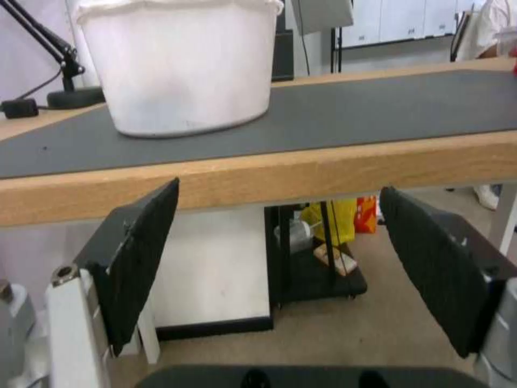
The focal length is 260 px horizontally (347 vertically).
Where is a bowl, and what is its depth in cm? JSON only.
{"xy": [183, 65], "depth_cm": 23.4}
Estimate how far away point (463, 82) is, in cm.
42.5
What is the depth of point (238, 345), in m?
1.064
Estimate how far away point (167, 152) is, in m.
0.231
